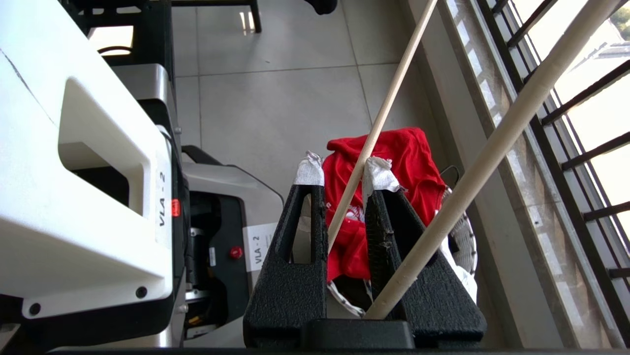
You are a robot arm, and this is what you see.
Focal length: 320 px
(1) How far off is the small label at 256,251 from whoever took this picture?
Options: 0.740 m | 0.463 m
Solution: 0.740 m
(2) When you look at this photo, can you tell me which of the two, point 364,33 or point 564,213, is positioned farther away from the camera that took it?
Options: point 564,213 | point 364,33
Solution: point 364,33
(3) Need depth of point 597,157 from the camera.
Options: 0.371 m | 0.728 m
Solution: 0.728 m
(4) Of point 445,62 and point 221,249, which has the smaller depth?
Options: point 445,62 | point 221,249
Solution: point 221,249
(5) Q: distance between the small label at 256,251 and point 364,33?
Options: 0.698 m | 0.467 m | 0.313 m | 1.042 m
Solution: 1.042 m
